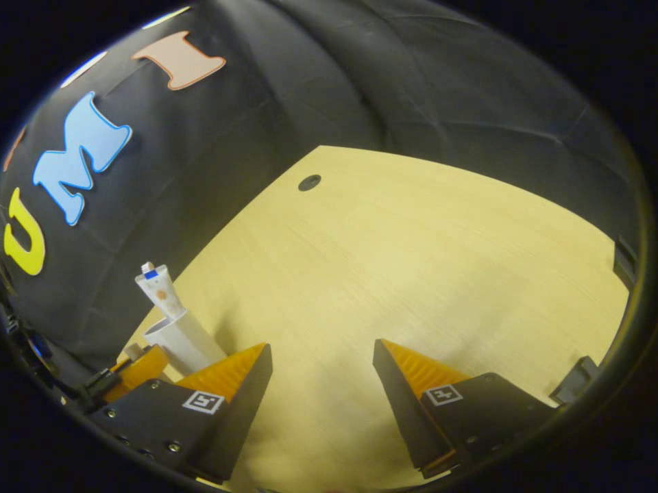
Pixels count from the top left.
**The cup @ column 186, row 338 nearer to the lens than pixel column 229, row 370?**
No

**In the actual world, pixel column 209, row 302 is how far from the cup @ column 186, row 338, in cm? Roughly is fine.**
~20 cm

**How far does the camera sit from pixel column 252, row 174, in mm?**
~532 mm

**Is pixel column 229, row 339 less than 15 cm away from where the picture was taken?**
No

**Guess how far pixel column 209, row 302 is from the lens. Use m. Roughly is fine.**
~0.38 m

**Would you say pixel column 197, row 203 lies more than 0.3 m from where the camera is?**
Yes

